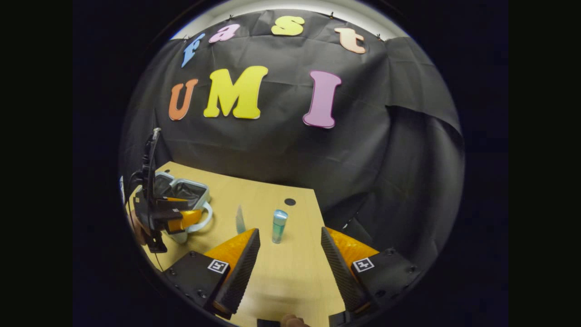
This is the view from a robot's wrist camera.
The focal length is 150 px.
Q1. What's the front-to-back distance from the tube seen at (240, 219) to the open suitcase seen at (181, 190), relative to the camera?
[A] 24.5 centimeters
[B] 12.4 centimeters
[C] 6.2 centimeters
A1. B

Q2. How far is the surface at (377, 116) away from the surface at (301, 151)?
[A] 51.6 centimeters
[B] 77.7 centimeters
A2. A

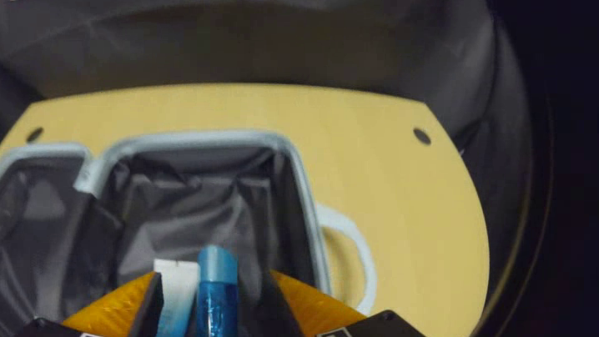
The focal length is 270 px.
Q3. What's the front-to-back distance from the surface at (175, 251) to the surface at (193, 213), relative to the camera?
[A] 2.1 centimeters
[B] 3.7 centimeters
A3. B

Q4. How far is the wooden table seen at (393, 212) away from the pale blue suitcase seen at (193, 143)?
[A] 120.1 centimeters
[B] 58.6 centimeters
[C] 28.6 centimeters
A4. C

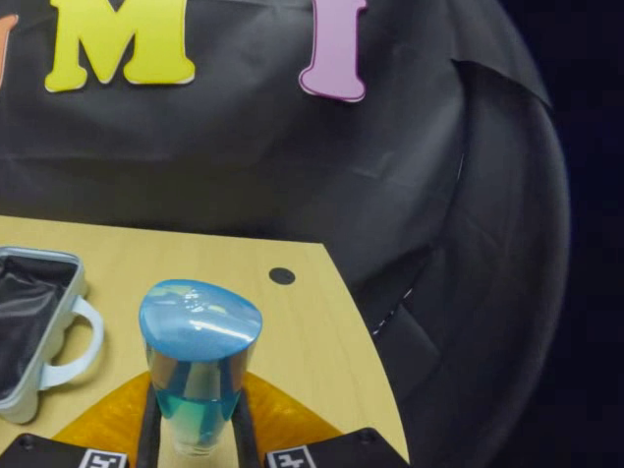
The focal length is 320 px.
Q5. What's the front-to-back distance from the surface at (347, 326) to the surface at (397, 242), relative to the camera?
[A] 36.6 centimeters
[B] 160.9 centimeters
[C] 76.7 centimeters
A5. A

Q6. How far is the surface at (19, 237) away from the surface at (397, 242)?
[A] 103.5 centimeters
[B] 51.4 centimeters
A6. A

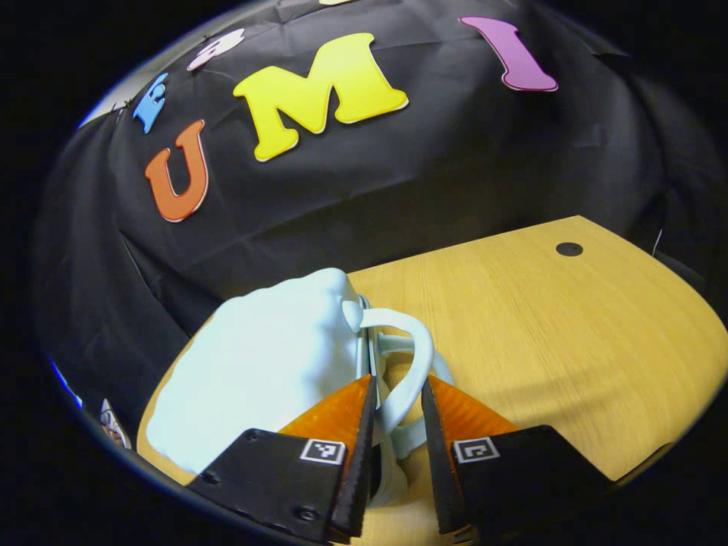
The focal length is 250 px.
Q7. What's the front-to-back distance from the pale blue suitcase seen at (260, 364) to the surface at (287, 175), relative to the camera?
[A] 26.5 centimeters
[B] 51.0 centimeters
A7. A

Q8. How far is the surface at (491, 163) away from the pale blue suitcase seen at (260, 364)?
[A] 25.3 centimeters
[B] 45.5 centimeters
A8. B

